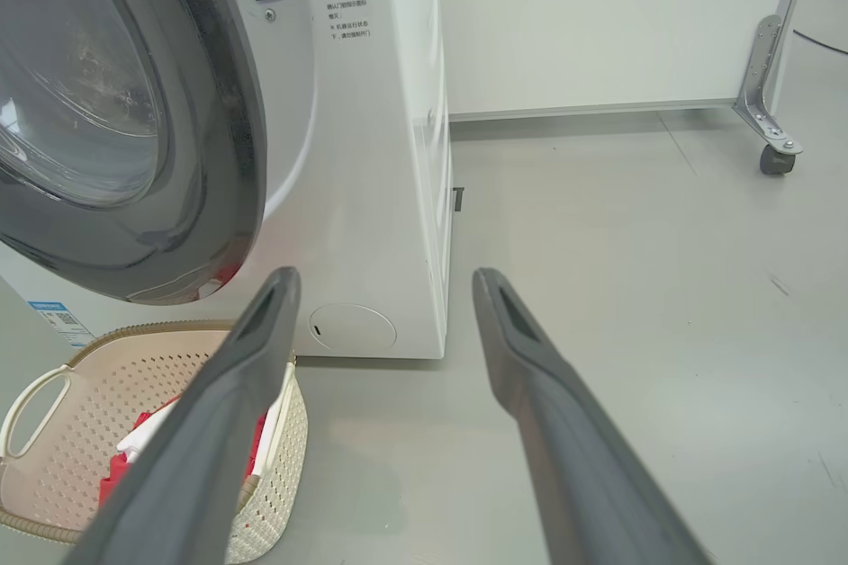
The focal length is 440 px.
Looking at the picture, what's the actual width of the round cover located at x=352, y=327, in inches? Approx. 4 inches.
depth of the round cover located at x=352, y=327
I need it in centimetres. Approx. 54 centimetres.
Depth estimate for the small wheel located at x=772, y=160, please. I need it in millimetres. Approx. 739 millimetres.
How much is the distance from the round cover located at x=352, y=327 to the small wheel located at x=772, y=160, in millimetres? Approx. 787 millimetres.
